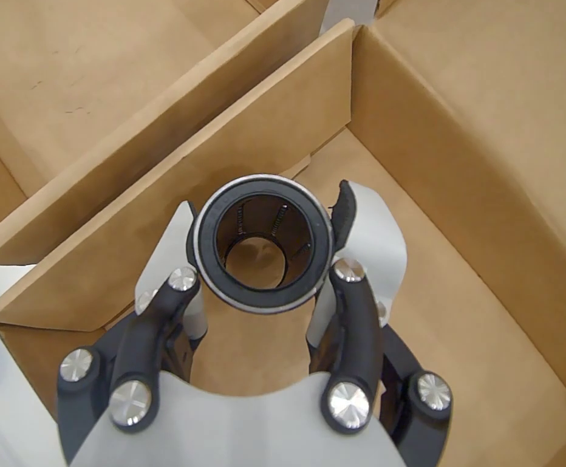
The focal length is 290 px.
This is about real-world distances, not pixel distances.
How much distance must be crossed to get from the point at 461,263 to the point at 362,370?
0.149 meters

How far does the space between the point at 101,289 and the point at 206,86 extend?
0.114 meters

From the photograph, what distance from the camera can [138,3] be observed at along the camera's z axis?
0.175m

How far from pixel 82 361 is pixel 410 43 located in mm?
156

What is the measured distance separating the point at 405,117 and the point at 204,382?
0.605 feet

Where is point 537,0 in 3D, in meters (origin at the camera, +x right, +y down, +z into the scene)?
(0.093, -0.083, 0.095)

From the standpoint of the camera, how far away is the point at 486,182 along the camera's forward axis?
128mm

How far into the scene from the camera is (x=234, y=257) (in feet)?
0.596

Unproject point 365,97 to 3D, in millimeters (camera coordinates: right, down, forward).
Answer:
(43, -71, 148)

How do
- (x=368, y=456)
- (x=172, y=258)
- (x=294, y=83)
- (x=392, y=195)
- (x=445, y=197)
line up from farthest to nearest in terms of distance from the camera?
1. (x=392, y=195)
2. (x=445, y=197)
3. (x=294, y=83)
4. (x=172, y=258)
5. (x=368, y=456)

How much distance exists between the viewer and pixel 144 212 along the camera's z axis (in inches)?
4.86

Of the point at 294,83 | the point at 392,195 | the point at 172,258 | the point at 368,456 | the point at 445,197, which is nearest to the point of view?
the point at 368,456

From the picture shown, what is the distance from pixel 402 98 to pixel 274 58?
6.4 cm

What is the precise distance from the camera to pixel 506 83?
0.108 m

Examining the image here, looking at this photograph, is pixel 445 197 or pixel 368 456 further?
pixel 445 197

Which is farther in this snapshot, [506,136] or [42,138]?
[42,138]

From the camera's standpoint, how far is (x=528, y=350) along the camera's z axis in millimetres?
189

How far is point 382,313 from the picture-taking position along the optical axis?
0.090m

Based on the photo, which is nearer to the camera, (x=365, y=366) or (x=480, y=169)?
(x=365, y=366)

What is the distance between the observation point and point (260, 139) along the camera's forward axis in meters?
0.136

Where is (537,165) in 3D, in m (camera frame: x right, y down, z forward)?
(0.099, -0.026, 0.114)

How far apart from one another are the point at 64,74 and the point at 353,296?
0.229 metres

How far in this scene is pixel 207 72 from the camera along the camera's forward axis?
0.116 m
